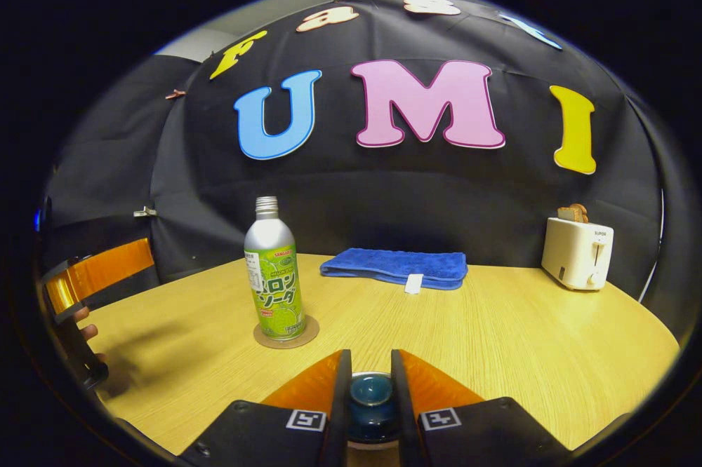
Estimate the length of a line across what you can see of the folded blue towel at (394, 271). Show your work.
True span ≈ 37.5 cm
Edge pixels: (320, 268), (465, 274)
Span in the image = √((465 − 320)² + (274 − 268)²) = 145 px
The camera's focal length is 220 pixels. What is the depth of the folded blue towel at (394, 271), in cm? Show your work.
Depth = focal length × true span ÷ span in the image = 220 × 37.5 ÷ 145 = 56.9 cm
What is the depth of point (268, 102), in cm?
48.9
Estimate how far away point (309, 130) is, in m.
0.537
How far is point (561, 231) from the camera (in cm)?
42.1
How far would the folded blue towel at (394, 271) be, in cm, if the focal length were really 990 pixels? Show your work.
Depth = focal length × true span ÷ span in the image = 990 × 37.5 ÷ 145 = 256.0 cm
